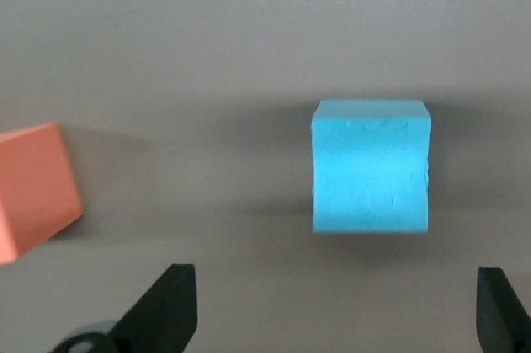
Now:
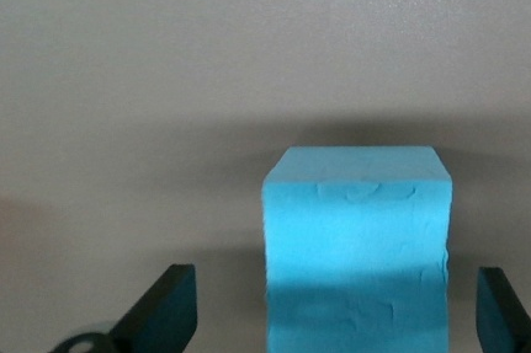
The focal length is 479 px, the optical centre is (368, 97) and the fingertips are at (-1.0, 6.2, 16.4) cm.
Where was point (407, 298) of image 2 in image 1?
[402, 193]
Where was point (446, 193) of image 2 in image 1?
[427, 126]
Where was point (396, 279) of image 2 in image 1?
[395, 181]
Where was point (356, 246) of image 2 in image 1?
[370, 159]
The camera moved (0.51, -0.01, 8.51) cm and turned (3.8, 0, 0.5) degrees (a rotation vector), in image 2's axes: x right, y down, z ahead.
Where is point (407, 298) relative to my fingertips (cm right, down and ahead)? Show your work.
Same point in image 1: (402, 193)
Lens distortion: small
Without the rotation = (402, 193) rotated by (-3.8, 0, -0.5) degrees = (404, 226)
Disparity in y = 226 - 298 = -72 px
Pixels from centre = 226 - 97 = 129 px
Depth = (focal length × move down - pixels from centre × move ahead) / disparity = (479 × (-0.01) - 129 × 8.51) / (-72) = (-4.79 - 1097.79) / (-72) = -1102.58 / (-72) = 15.3 cm
Right of the camera = (x - centre x) × depth / focal length = (407 - 368) × 15.3 / 479 = 1.2 cm
Down from the camera = (y - centre y) × depth / focal length = (298 - 97) × 15.3 / 479 = 6.4 cm
From the fingertips = (right, down, depth) - fingertips = (1.2, 6.4, 15.3) - (-1.0, 6.2, 16.4) = (2.2, 0.2, -1.1) cm
Between the fingers? maybe
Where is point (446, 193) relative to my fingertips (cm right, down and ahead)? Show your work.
Same point in image 1: (427, 126)
Lens distortion: small
Without the rotation = (427, 126) rotated by (-3.8, 0, -0.5) degrees = (428, 158)
Disparity in y = 158 - 193 = -35 px
Pixels from centre = 158 - 97 = 61 px
Depth = (focal length × move down - pixels from centre × move ahead) / disparity = (479 × (-0.01) - 61 × 8.51) / (-35) = (-4.79 - 519.11) / (-35) = -523.9 / (-35) = 15.0 cm
Right of the camera = (x - centre x) × depth / focal length = (446 - 368) × 15.0 / 479 = 2.4 cm
Down from the camera = (y - centre y) × depth / focal length = (193 - 97) × 15.0 / 479 = 3.0 cm
From the fingertips = (right, down, depth) - fingertips = (2.4, 3.0, 15.0) - (-1.0, 6.2, 16.4) = (3.4, -3.2, -1.4) cm
Between the fingers? no
